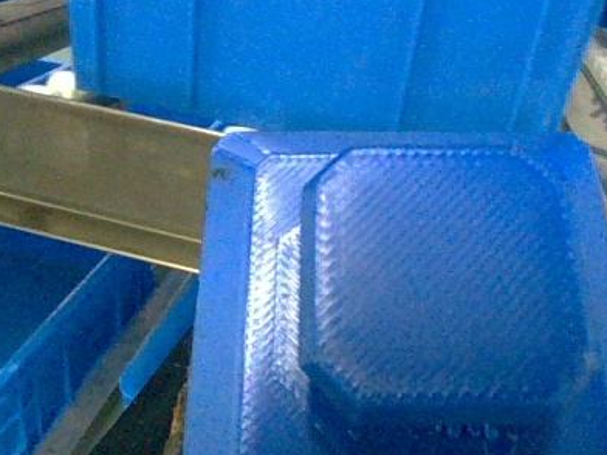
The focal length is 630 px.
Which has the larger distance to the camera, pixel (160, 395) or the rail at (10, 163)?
rail at (10, 163)

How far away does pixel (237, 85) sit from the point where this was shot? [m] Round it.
0.38

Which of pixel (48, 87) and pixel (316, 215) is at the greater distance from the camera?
pixel (48, 87)

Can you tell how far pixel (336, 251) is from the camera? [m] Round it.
0.06

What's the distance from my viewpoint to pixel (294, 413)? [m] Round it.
0.06

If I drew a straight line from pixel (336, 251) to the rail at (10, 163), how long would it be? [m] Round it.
0.37

